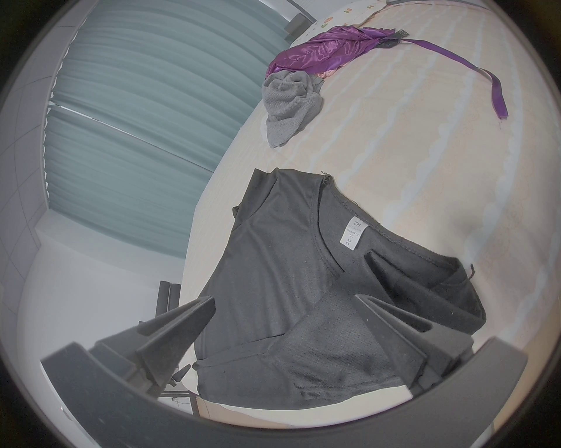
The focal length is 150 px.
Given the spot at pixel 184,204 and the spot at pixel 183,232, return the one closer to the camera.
The spot at pixel 184,204.

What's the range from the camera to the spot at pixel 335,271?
Approximately 0.148 metres.

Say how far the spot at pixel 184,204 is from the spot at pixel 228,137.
Approximately 0.966 metres.

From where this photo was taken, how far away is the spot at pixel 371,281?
Approximately 0.112 metres.

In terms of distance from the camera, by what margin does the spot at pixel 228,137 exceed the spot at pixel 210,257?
Approximately 0.836 metres.

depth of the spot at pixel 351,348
Approximately 0.103 metres.

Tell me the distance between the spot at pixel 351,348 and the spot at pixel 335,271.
Approximately 0.076 metres.

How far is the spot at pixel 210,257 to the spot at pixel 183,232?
Approximately 1.889 metres.

